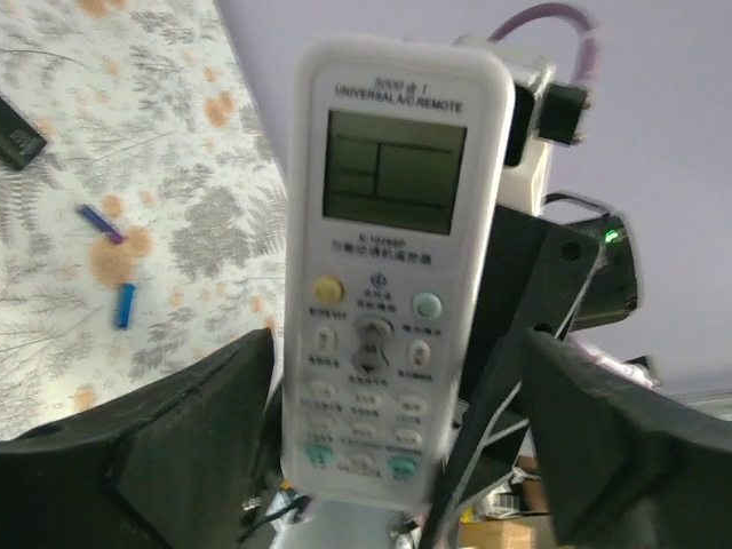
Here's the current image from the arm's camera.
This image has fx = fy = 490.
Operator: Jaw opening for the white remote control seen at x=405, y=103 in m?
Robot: 0.045 metres
